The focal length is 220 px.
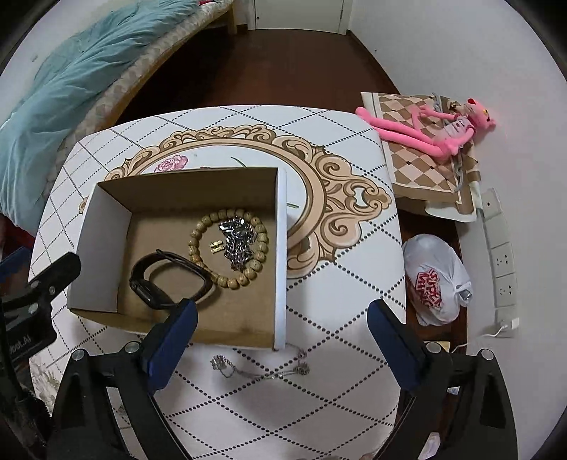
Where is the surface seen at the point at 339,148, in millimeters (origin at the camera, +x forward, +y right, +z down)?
(246, 71, -114)

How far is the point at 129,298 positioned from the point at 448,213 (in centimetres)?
73.3

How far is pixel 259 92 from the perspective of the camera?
93.7cm

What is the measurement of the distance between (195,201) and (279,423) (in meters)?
0.225

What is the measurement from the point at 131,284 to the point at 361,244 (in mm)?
219

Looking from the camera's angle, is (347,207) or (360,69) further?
(360,69)

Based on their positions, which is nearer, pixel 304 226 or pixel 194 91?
pixel 304 226

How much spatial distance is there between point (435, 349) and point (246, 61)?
1616 millimetres

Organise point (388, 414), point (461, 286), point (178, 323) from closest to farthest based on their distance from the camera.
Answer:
1. point (178, 323)
2. point (388, 414)
3. point (461, 286)

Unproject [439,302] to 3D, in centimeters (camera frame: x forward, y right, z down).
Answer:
(44.6, 41.1, 16.1)

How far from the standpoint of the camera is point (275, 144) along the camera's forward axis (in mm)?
245

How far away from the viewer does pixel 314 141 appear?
248 millimetres

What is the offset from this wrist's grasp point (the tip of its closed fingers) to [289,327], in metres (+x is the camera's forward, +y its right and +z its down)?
(0.053, 0.006, 0.040)

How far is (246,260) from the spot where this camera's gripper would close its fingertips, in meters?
0.076

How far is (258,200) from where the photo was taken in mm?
191

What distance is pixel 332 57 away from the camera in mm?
1128

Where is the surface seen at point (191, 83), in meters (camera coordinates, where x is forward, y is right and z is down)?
(0.981, -0.542, -0.947)

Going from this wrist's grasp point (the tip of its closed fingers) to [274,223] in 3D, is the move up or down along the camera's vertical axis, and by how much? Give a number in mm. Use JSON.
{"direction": "up", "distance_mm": 53}

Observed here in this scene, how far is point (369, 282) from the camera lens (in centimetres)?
19.5

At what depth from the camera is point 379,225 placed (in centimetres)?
21.4

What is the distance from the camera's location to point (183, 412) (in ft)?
0.490

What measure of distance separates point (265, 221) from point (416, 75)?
113.6cm

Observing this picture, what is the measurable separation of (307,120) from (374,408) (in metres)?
0.349

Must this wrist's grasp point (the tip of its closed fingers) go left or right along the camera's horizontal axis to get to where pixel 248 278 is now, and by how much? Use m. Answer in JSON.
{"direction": "left", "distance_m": 0.030}

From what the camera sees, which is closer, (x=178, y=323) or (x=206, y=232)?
(x=178, y=323)

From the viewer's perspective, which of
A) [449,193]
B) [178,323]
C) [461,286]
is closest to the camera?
[178,323]

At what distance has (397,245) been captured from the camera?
20.7 centimetres
